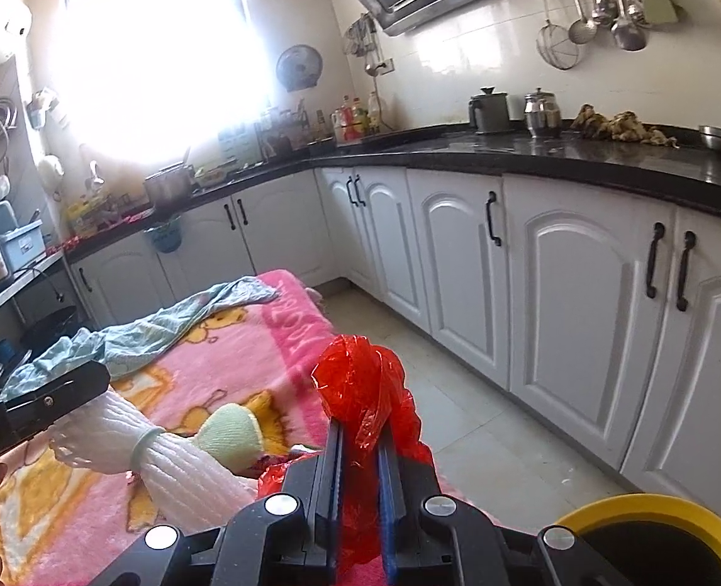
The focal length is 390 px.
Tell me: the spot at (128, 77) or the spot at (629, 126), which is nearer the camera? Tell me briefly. The spot at (629, 126) is closer to the camera.
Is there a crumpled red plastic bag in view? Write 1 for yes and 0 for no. 1
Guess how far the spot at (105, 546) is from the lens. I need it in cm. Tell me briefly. Approximately 26.0 cm.
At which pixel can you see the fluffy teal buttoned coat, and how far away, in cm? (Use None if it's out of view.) None
